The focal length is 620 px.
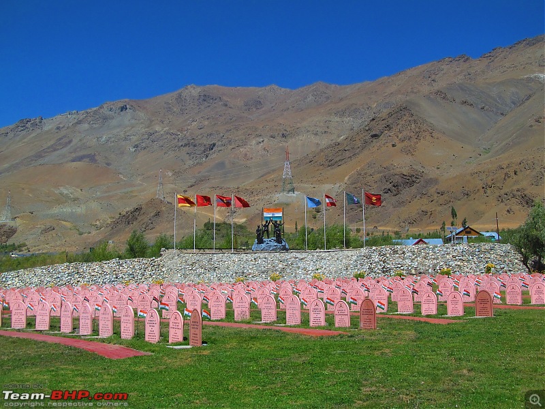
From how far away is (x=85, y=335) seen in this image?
19.3 metres

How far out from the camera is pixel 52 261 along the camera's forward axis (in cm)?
6009

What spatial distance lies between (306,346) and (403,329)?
3.96m

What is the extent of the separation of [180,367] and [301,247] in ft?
163

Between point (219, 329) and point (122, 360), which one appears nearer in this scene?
point (122, 360)

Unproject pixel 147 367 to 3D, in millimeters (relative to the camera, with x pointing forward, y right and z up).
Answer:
(13086, -2632, -3435)

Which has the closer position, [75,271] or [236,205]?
[75,271]

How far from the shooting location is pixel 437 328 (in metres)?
17.4

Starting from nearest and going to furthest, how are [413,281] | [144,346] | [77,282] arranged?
[144,346]
[413,281]
[77,282]

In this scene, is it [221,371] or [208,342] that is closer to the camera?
[221,371]

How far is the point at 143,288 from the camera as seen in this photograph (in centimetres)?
3027

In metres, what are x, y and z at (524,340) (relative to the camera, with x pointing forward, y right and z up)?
(14.41, 5.84, -3.15)

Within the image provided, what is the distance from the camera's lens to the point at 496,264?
40.4 metres

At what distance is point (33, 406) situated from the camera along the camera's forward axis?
9.98m

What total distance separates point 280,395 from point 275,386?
584 mm

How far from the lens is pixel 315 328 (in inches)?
743

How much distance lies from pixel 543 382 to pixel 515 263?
32.2 metres

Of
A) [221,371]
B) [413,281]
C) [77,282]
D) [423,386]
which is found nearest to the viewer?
[423,386]

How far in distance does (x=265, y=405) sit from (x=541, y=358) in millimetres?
5964

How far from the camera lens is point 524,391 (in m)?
9.93

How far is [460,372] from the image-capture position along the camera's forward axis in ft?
37.4

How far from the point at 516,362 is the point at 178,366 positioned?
683 centimetres

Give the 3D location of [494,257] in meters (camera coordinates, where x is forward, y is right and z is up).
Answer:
(41.00, 14.67, -3.48)
